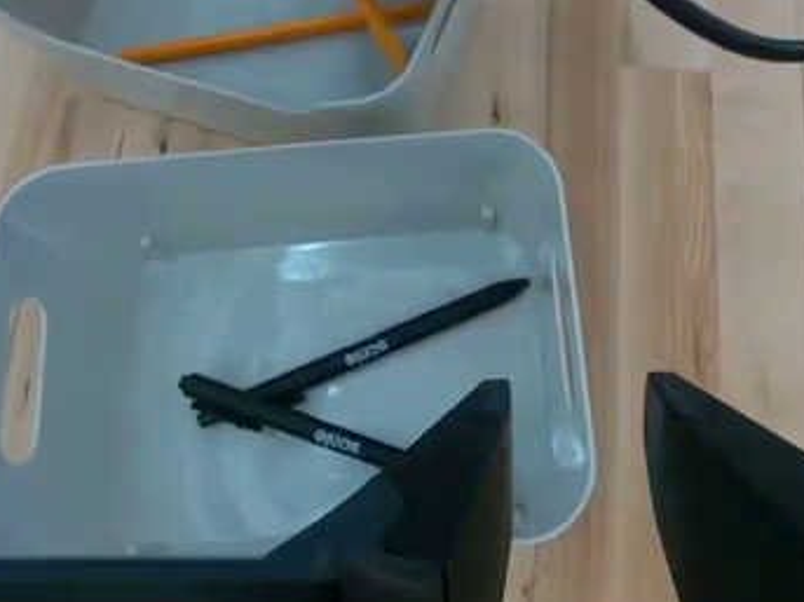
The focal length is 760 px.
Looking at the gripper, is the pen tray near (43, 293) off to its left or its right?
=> Left.
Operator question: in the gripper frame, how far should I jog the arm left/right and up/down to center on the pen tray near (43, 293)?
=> 17.8 centimetres left and 4.4 centimetres down.
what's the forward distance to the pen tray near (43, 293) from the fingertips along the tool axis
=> 15.8 centimetres.
